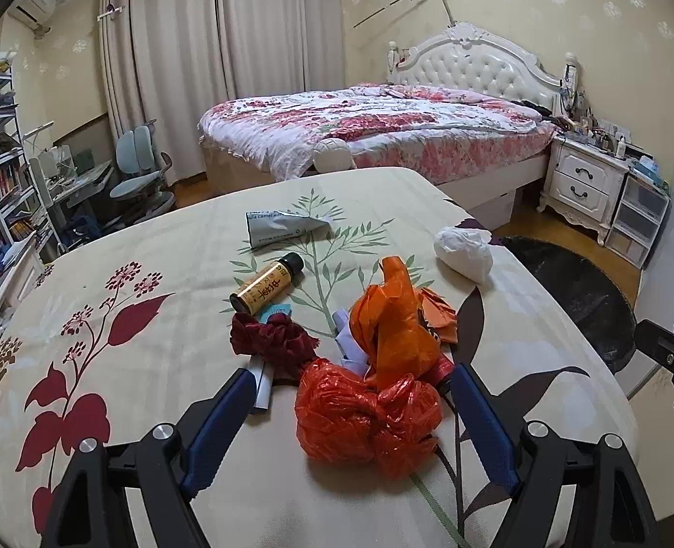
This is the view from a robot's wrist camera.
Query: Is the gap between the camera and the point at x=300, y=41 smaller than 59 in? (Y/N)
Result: N
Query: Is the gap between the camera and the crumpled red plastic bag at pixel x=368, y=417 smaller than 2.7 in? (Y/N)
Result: N
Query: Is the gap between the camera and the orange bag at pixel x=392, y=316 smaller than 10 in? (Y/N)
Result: Y
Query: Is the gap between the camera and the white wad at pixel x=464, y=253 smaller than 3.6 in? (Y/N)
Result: N
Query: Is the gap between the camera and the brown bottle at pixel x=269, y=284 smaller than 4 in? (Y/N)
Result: N
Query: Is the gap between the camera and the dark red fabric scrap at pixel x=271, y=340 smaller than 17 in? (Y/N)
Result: Y
